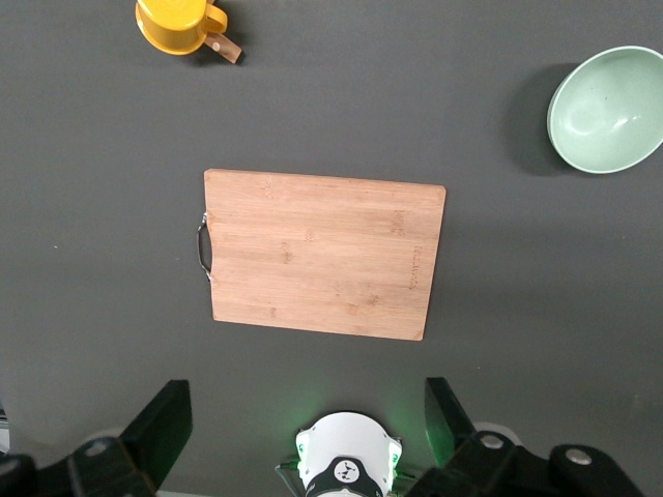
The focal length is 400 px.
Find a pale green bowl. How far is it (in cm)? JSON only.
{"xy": [608, 109], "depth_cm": 48.7}
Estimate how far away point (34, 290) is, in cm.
65.8
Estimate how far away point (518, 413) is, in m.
0.66
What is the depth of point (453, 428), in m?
0.12
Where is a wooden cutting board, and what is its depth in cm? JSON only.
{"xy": [323, 254], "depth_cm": 57.7}
